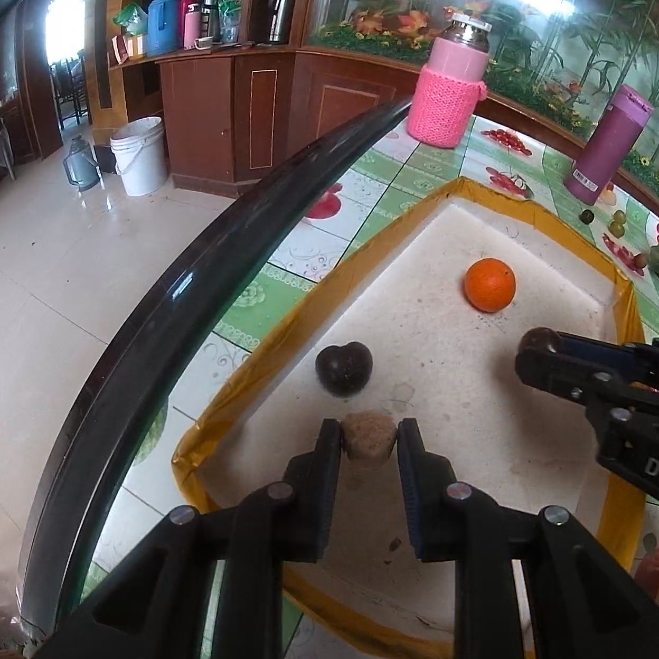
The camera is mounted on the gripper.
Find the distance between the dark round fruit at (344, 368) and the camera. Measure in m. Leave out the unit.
0.144

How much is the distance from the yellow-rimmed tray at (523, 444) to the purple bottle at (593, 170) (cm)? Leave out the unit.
45.1

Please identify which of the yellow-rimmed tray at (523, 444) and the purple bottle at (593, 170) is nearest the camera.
yellow-rimmed tray

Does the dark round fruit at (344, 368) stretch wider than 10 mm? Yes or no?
Yes.

